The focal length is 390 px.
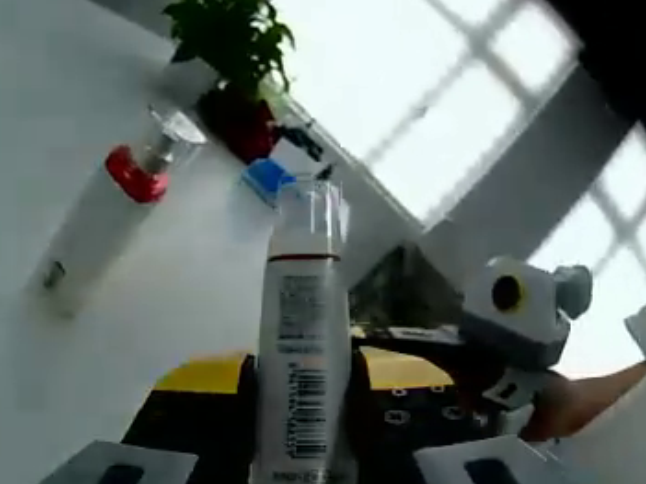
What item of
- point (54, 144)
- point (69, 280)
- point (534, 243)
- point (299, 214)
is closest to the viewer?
point (299, 214)

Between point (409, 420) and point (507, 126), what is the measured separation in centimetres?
249.9

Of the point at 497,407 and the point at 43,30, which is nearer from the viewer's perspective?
the point at 497,407

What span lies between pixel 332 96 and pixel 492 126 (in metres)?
1.017

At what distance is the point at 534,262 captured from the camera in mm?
2321

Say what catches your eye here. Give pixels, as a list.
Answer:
- clear-capped bottle [302, 343]

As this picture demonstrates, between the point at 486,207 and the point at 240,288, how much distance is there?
2.101 metres

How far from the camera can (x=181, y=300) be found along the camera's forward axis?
0.372 meters

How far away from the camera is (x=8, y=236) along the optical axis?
9.10 inches

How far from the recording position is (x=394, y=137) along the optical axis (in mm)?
2241

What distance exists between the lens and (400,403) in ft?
0.282

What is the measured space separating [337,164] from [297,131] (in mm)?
822

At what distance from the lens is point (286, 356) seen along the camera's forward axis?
4.28 inches

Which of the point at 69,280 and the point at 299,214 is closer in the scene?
the point at 299,214

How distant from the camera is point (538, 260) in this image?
2315 millimetres

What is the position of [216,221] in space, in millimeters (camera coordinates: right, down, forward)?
(-161, -29, 576)

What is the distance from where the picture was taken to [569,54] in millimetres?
2020

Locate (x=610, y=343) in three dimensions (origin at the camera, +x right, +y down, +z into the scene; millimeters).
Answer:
(2363, 919, 2496)
